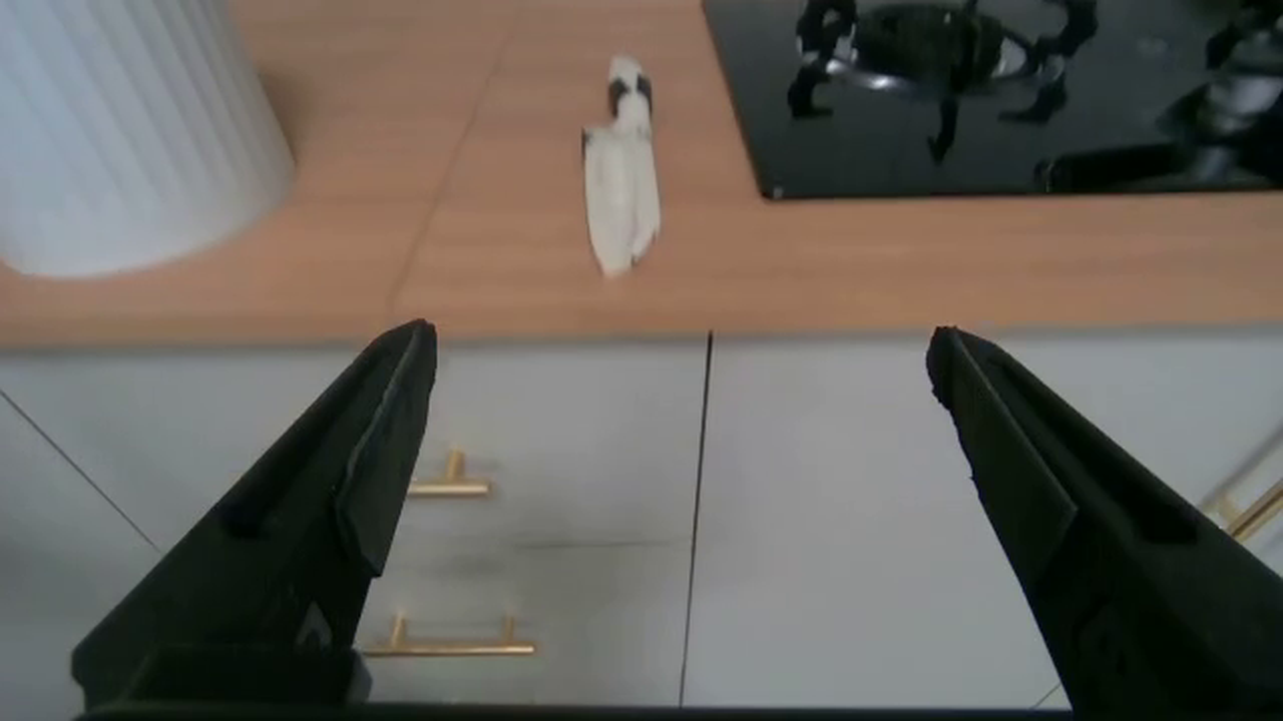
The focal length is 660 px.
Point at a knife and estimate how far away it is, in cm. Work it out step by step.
Pixel: (622, 171)
Opposite edges: (585, 168), (655, 163)
Size in pixels = √((655 − 585)² + (168 − 163)²) = 70 px
Physical size ≈ 4.3 cm
Distance = focal length × physical size / size in pixels = 660 × 4.3 / 70 = 40.5 cm
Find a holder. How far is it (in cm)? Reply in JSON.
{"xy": [121, 121], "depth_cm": 30.5}
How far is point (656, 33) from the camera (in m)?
0.623
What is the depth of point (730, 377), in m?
0.395
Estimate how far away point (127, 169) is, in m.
0.318
